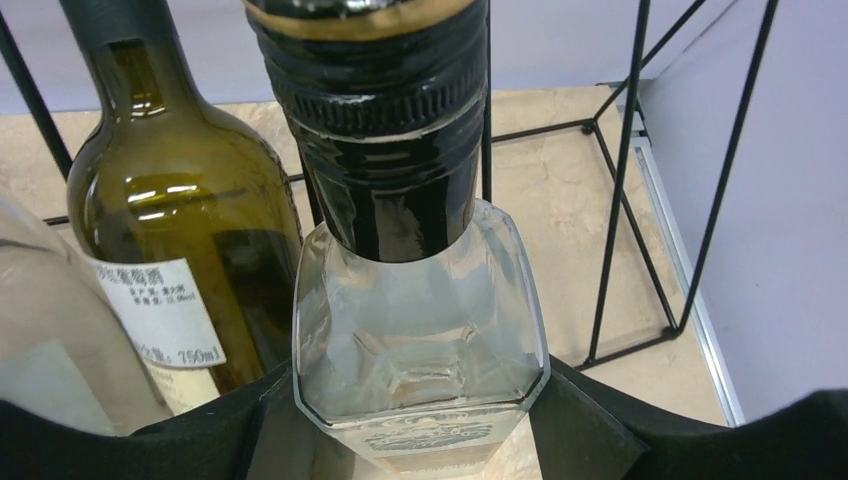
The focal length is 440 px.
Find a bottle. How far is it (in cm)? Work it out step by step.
Location: (184, 214)
Endpoints: (75, 233), (258, 137)
Size in pixels = sqrt((258 - 75)^2 + (233 - 137)^2) = 207 px
Physical size ≈ 6.6 cm
Distance = focal length * physical size / size in pixels = 440 * 6.6 / 207 = 14.0 cm
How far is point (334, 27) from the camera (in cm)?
5.0
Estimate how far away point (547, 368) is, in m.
0.107
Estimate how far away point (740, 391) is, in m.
0.379
